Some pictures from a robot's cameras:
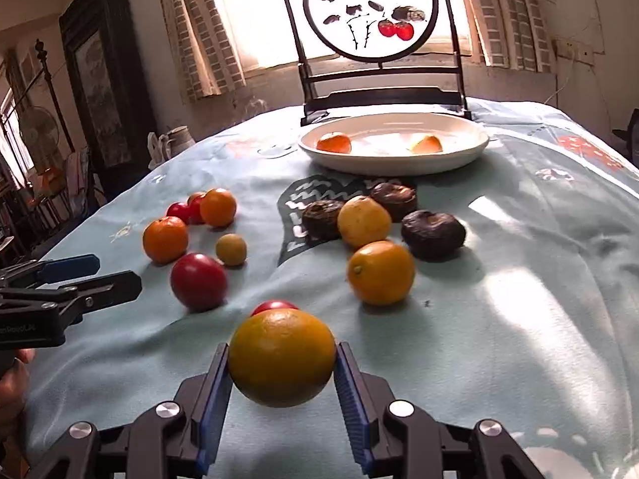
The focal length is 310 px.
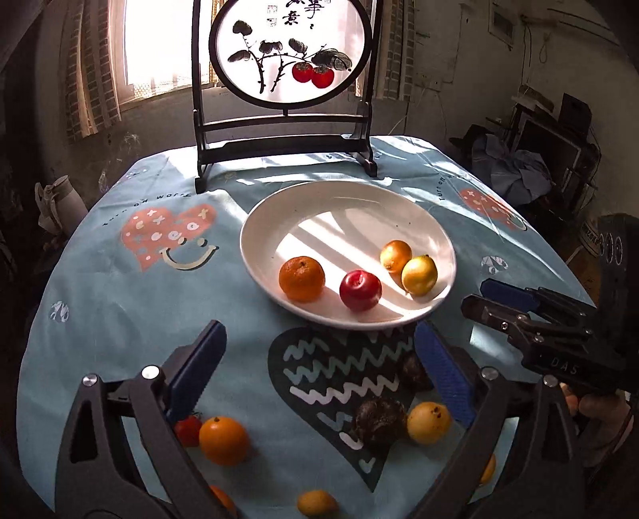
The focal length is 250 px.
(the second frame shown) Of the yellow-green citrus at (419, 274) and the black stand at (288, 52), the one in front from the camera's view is the yellow-green citrus.
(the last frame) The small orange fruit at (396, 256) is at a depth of 257 mm.
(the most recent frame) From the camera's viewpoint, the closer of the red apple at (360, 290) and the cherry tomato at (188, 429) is the cherry tomato.
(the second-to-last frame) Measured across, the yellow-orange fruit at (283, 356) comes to 38 mm.
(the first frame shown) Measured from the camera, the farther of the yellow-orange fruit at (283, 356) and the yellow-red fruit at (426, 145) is the yellow-red fruit.
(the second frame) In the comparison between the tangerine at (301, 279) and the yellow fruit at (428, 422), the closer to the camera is the yellow fruit.
